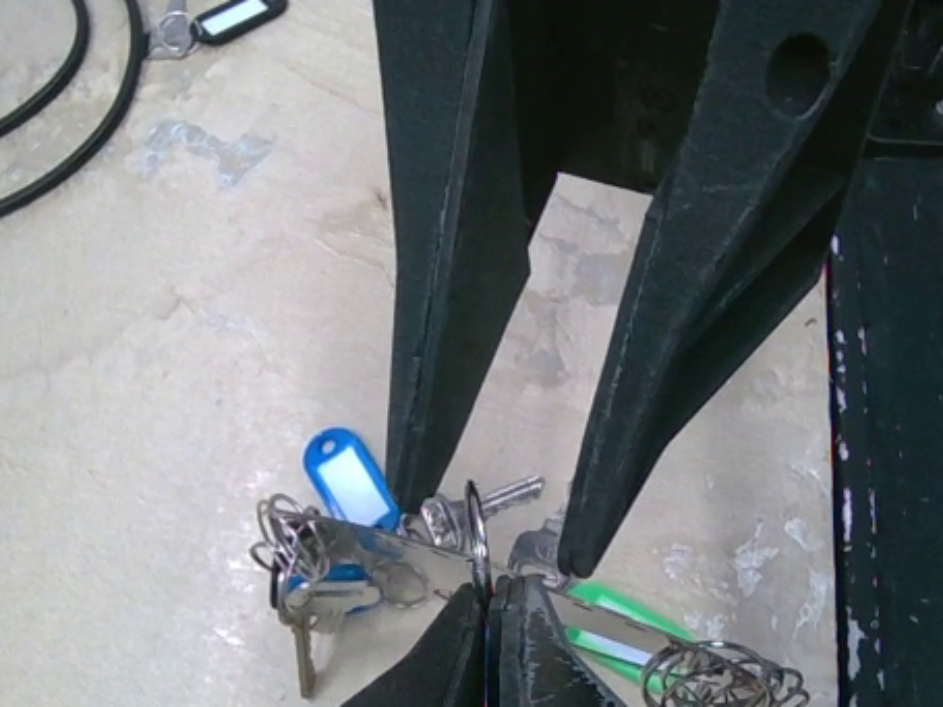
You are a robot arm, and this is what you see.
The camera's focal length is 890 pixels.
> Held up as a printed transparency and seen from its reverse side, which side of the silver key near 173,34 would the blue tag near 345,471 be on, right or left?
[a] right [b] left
b
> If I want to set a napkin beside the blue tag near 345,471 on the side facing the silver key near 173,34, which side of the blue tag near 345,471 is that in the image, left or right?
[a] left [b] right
a
